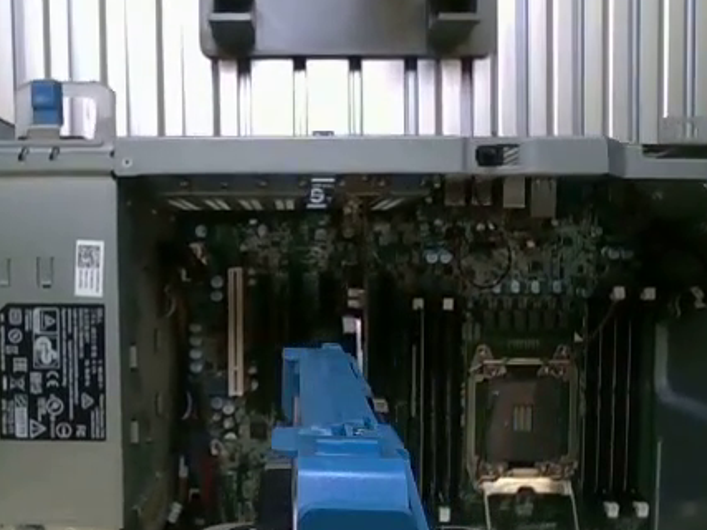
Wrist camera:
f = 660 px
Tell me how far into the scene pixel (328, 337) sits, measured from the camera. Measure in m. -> Its depth is about 0.448 metres.
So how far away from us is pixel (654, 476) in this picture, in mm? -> I'd say 470 millimetres.
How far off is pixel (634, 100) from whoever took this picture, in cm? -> Somewhere near 49.3 centimetres.
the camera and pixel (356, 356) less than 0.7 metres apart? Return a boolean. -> true
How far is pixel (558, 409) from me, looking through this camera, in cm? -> Estimated at 46.5 centimetres.
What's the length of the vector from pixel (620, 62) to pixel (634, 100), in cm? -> Close to 2.9 centimetres.
